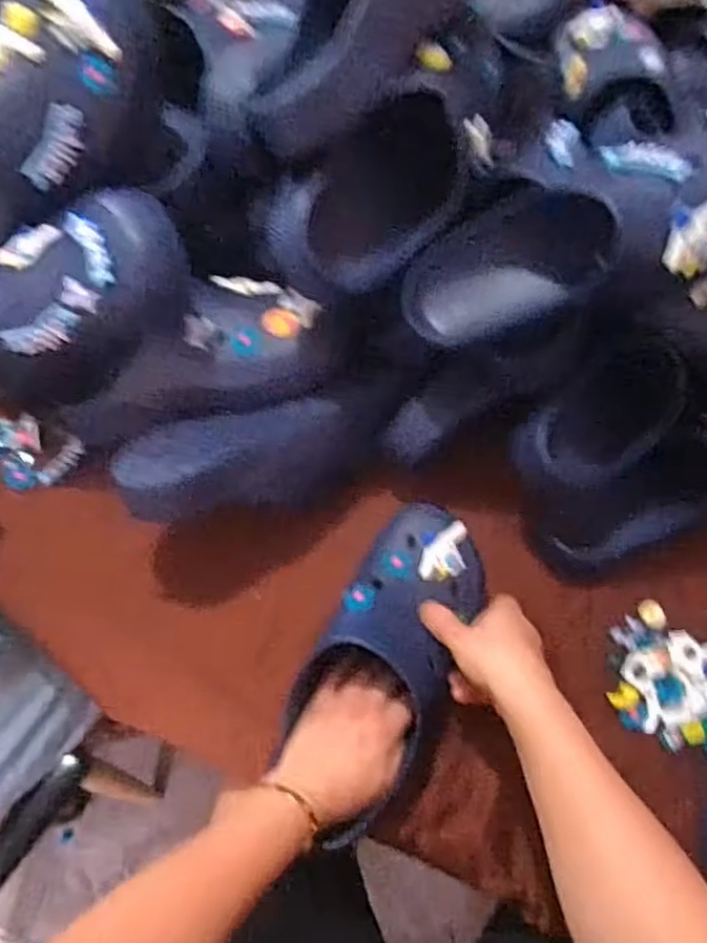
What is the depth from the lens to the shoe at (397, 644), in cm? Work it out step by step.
Opposite edges: (480, 557), (322, 847)
True size across the view ≈ 27.0 cm
Size in the image = sqrt((480 - 322)^2 + (847 - 557)^2) = 330 px
Focal length ≈ 720 px
Distance from the camera = focal length * true size / size in the image = 720 * 27.0 / 330 = 58.9 cm
